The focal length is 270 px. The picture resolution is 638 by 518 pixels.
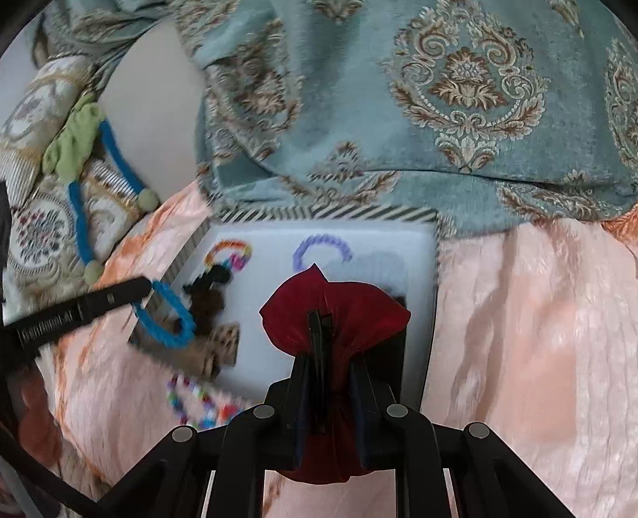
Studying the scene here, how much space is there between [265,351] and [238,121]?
348mm

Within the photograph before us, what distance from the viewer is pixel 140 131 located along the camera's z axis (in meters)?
0.551

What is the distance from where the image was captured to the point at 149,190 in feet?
2.278

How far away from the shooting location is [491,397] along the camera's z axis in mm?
142

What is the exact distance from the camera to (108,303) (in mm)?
134

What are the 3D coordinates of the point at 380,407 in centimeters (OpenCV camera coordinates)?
(2.0, 4.8, 7.5)

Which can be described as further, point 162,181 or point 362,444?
point 162,181

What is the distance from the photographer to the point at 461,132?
0.279 meters

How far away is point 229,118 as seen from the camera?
0.371 meters

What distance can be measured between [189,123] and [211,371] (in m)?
0.539

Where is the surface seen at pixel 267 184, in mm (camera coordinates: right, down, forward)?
(-88, -129, 440)

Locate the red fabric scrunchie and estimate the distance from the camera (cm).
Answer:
(338, 323), 11.9 cm

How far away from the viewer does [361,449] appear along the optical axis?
0.206 ft

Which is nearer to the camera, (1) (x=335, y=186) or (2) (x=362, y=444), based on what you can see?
(2) (x=362, y=444)

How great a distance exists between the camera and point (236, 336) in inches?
10.25

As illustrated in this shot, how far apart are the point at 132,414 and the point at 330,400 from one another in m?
0.292

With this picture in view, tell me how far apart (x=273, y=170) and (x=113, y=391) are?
0.416m

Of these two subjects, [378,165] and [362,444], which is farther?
[378,165]
